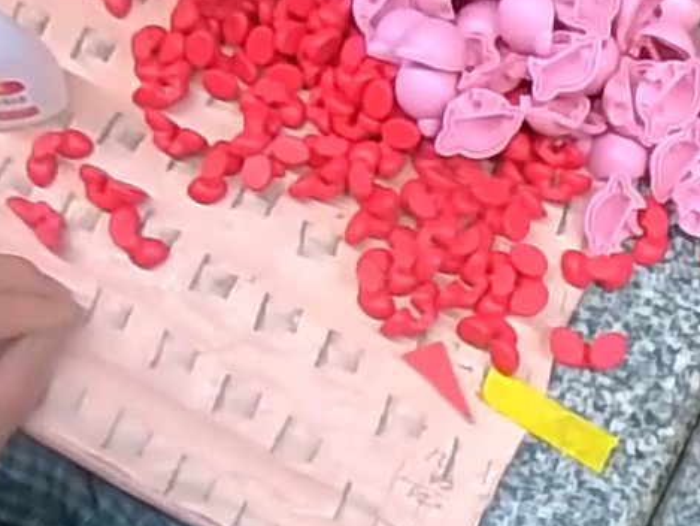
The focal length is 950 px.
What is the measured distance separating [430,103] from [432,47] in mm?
23

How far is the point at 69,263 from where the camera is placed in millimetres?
450

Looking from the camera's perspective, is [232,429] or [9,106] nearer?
[232,429]

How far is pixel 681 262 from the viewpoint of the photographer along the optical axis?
1.373 feet

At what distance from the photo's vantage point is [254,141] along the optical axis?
439 mm

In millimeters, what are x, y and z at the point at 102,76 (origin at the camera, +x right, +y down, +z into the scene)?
(-118, -89, 483)

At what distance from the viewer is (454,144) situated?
1.352 ft

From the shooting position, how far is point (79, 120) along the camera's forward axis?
0.476 m

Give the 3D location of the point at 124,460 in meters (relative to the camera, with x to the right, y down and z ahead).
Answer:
(-0.097, 0.086, 0.418)

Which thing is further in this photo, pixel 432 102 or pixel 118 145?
pixel 118 145

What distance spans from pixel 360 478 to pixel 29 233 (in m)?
0.191

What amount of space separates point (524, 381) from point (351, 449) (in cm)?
8.0

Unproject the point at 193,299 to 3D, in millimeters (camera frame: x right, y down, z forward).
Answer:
(-69, 17, 434)

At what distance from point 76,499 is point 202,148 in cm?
21.3

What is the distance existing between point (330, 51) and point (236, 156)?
64mm

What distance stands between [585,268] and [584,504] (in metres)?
0.102

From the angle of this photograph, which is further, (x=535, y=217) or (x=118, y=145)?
(x=118, y=145)

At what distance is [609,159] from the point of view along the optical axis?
42.7cm

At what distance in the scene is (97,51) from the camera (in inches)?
19.17

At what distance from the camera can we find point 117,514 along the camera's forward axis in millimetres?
527

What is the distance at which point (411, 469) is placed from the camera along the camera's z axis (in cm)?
39.7
